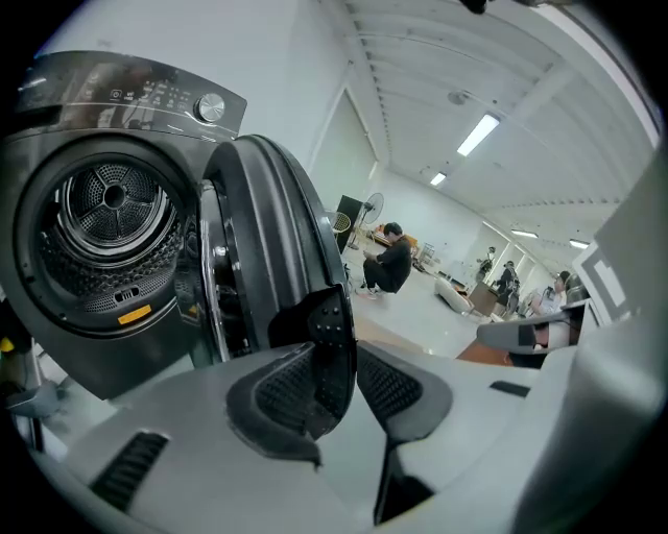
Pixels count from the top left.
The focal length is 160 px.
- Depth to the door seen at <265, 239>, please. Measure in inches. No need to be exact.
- 4 in
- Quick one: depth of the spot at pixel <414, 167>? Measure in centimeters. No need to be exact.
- 393 cm
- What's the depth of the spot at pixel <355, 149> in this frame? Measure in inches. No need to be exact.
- 105 in
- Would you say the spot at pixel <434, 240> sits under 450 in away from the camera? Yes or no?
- yes
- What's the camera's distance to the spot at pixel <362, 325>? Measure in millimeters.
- 1200 mm
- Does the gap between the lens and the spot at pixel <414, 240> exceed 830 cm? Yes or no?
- no
